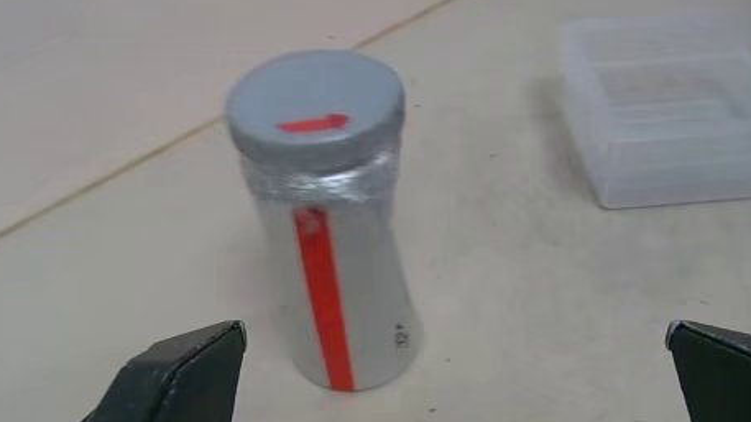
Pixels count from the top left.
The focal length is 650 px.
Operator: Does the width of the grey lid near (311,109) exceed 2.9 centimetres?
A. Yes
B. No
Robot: A
